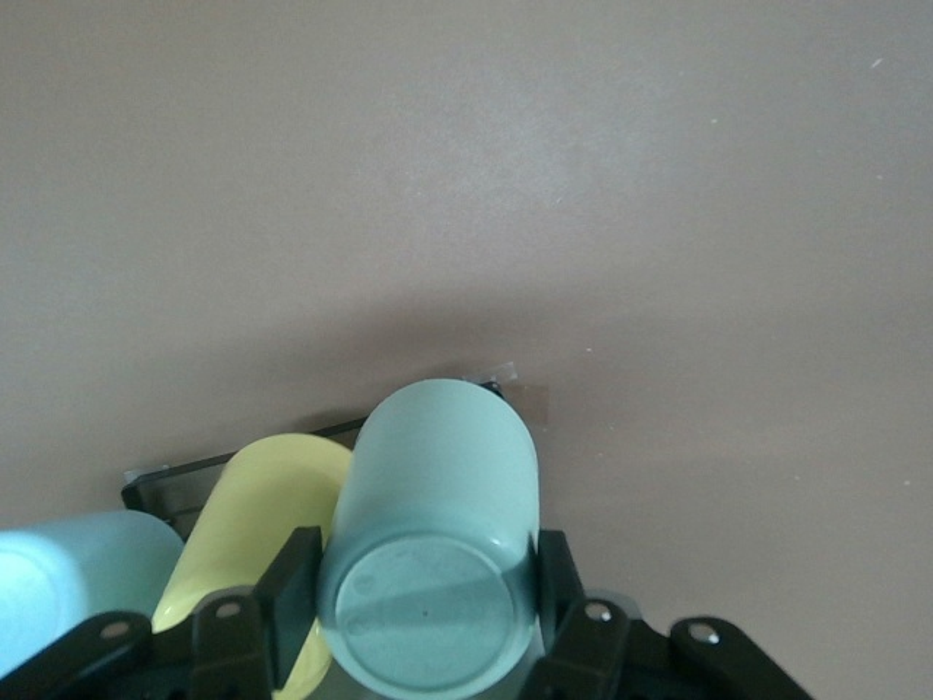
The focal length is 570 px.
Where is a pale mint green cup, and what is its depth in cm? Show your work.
Position in the image: (438, 547)
Endpoints: (330, 539), (537, 539)
Span in pixels = 537 - 330 = 207 px
Real span ≈ 5.3 cm
Distance = focal length · real span / span in pixels = 570 · 5.3 / 207 = 14.6 cm
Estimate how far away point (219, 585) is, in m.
0.166
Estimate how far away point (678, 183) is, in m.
0.301
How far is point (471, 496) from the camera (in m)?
0.144
